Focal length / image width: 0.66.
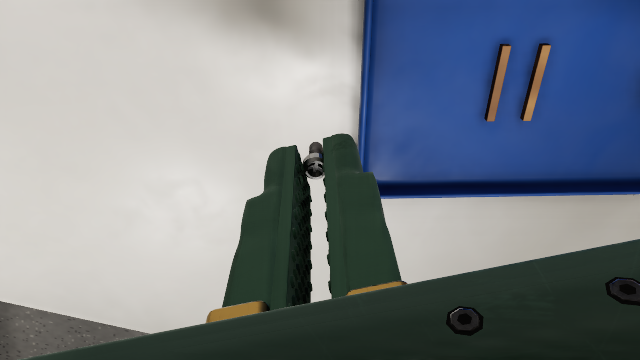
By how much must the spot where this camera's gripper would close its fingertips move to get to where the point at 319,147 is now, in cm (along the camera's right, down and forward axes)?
(0.1, -0.6, 0.5)

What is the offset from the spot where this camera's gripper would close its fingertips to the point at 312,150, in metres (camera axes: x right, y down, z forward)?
(-0.001, -0.005, 0.002)

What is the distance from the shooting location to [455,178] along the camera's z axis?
9.92 inches

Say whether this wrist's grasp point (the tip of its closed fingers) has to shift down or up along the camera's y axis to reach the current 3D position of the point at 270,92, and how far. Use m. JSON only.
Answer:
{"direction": "up", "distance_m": 0.041}

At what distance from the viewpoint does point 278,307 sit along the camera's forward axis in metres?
0.086

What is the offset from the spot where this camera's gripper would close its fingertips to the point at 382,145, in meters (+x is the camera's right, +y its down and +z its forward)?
(0.036, -0.014, 0.087)

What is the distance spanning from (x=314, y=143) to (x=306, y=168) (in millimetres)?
16

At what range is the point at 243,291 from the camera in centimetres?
9.1

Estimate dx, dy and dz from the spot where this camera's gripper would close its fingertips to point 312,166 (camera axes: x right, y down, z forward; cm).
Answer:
(-0.1, 0.1, -0.3)

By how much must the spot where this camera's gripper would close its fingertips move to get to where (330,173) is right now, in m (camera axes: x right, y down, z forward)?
(0.004, 0.004, -0.028)

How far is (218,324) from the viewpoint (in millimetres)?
68

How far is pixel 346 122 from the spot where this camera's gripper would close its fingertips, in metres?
0.089

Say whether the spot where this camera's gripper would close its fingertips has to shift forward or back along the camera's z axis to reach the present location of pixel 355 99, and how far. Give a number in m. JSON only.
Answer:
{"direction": "forward", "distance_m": 0.077}

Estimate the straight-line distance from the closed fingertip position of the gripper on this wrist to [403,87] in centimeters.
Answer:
9.3

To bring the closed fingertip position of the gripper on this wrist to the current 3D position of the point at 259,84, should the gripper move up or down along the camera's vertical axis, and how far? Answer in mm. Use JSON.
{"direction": "up", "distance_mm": 44}

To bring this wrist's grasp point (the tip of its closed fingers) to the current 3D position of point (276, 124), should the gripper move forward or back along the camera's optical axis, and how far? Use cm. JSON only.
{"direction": "forward", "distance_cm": 8.3}

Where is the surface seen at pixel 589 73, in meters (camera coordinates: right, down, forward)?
(0.139, -0.055, 0.221)

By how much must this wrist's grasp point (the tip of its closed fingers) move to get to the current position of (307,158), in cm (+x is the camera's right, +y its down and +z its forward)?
(-0.3, -0.2, -0.6)
